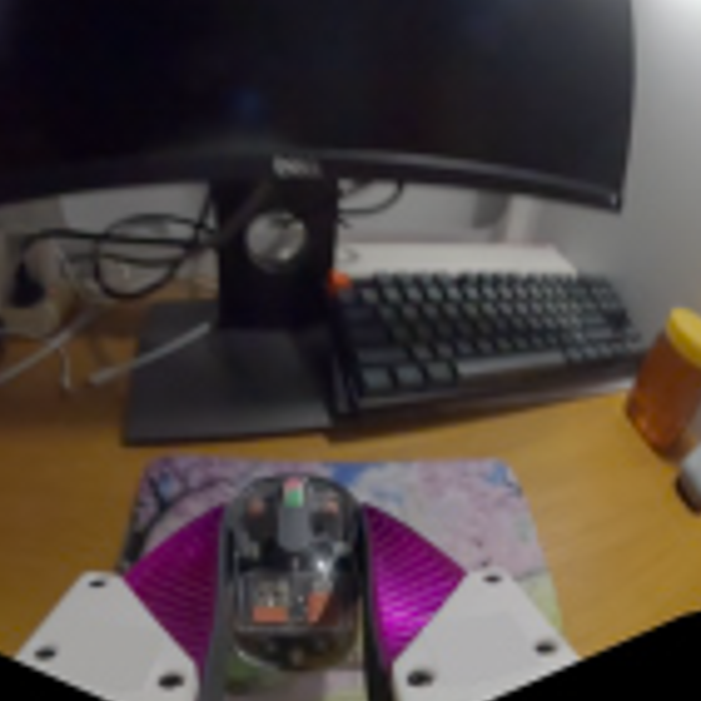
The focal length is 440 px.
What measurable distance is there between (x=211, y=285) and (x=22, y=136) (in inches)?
12.35

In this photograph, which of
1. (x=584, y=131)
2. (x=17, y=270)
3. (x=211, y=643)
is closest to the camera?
(x=211, y=643)

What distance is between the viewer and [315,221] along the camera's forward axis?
35.3 centimetres

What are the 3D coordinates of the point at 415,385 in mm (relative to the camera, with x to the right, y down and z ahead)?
(46, 24, 306)

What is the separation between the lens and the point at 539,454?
1.067ft

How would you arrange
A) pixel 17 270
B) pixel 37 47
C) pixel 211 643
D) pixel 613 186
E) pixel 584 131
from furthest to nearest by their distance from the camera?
1. pixel 17 270
2. pixel 613 186
3. pixel 584 131
4. pixel 37 47
5. pixel 211 643

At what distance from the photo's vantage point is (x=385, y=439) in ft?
1.057

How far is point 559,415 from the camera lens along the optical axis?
0.369 m

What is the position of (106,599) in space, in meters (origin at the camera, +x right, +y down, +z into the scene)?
(-0.058, 0.062, 0.081)

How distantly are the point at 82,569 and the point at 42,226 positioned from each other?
1.215 ft

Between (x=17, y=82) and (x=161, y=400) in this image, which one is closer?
(x=17, y=82)

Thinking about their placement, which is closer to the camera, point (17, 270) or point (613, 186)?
point (613, 186)

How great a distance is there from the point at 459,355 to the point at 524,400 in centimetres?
9.5

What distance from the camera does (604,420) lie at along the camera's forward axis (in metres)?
0.369

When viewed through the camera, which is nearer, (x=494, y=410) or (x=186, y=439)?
(x=186, y=439)

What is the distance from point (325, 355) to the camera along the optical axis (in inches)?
14.84

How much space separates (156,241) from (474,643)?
364 mm

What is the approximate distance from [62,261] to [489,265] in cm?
47.8

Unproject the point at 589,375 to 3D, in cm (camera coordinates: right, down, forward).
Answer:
(23.7, 2.4, 38.2)

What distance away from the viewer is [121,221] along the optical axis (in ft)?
1.465

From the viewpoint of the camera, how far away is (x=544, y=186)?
27.4 cm

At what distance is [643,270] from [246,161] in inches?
17.39

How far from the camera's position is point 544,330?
1.216ft
